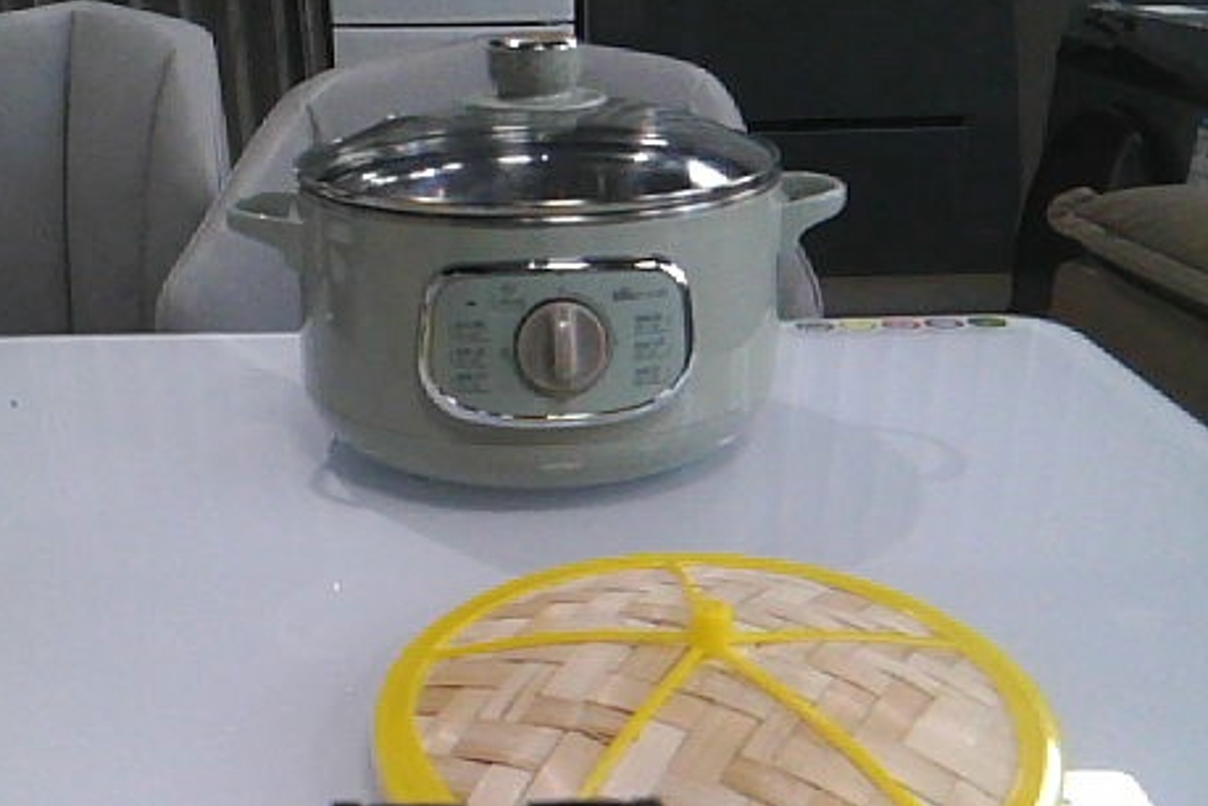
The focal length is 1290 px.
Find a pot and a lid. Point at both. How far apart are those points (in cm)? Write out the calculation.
Pot: pixel (535, 264), depth: about 54.9 cm
Lid: pixel (846, 752), depth: about 38.2 cm
Offset across the image: about 19.9 cm
Depth offset = 54.9 - 38.2 = 16.7 cm
Distance = sqrt(offset across the image^2 + depth offset^2) = sqrt(19.9^2 + 16.7^2) = 26.0 cm
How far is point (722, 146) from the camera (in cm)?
65.7
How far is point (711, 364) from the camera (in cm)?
59.4
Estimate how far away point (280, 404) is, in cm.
75.7
